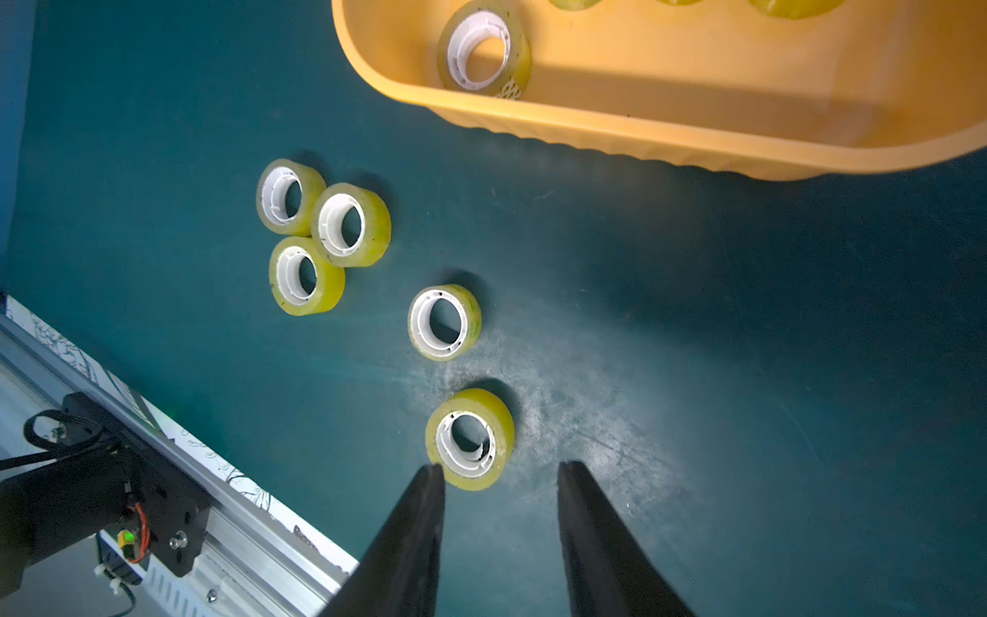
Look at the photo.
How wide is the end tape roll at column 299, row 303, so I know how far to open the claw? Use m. Probably around 0.049 m.
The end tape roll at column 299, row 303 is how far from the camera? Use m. Maybe 0.224 m.
